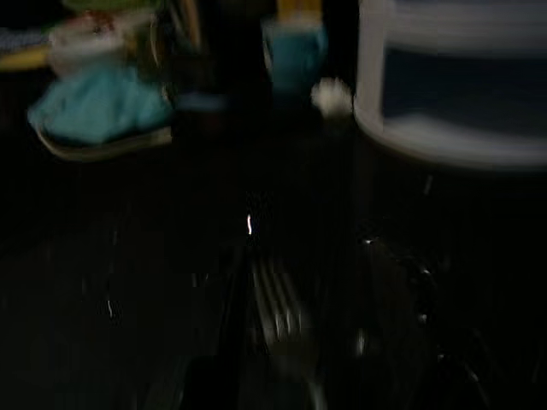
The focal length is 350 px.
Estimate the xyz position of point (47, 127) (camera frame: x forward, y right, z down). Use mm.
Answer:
(415, -275, -92)

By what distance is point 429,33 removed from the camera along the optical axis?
0.865 feet

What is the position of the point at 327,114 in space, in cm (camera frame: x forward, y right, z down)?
(41.3, 6.1, -10.7)

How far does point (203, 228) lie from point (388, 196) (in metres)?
0.154

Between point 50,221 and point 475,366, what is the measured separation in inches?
12.91

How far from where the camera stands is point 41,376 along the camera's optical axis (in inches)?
7.60

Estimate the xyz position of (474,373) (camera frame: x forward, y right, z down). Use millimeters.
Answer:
(67, 38, 33)

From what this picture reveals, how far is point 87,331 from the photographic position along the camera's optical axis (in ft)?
0.694

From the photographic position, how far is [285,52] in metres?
0.433

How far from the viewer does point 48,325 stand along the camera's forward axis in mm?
218

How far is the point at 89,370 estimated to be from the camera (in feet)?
0.632

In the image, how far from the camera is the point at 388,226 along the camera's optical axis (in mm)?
262

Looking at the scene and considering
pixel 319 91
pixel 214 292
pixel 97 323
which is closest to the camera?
pixel 214 292

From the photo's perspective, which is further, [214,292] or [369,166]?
[369,166]

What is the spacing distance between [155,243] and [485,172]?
11.04 inches

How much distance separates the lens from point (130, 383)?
0.604ft

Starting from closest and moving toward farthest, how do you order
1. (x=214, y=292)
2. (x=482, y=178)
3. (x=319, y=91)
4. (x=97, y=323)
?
1. (x=214, y=292)
2. (x=97, y=323)
3. (x=482, y=178)
4. (x=319, y=91)

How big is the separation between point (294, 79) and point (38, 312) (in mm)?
371

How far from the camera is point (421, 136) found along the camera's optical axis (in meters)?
0.316

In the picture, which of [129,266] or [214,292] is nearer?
[214,292]

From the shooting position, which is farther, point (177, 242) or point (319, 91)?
point (319, 91)

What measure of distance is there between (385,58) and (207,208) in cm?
20.0
